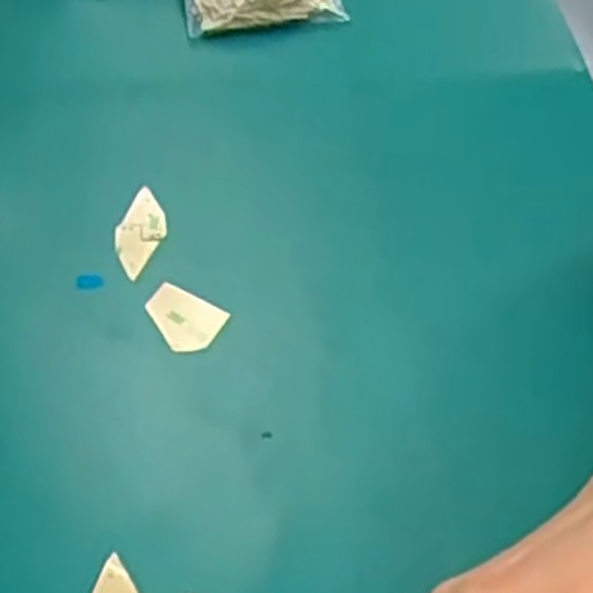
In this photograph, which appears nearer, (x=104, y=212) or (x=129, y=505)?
(x=129, y=505)

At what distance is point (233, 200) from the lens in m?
0.389

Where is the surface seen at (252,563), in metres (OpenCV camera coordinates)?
(-0.014, 0.085, 0.303)

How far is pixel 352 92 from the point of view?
428 mm

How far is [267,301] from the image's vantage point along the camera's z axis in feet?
1.191

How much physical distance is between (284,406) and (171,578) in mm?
73

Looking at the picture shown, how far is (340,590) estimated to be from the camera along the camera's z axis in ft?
0.996

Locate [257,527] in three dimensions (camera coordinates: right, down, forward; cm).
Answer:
(-1.3, 7.5, 31.0)

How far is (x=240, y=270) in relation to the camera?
1.208 ft

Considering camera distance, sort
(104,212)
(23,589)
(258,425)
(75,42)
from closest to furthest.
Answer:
(23,589)
(258,425)
(104,212)
(75,42)

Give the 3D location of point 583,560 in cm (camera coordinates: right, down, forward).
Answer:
(4.9, 4.5, 16.1)

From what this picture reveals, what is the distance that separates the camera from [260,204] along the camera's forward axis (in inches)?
15.32

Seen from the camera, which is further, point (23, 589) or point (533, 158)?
point (533, 158)

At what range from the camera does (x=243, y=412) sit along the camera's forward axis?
1.095 ft

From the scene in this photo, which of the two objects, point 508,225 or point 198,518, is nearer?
point 198,518

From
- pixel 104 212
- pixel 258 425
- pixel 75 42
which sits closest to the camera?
pixel 258 425

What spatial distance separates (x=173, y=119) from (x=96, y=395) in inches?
5.47

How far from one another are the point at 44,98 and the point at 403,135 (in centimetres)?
16.3

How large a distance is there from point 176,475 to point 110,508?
0.077 ft

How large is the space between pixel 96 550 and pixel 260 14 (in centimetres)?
26.5

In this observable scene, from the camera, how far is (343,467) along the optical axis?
33.1 centimetres

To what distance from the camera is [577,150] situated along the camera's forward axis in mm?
413

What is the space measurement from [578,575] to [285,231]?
24.4 centimetres
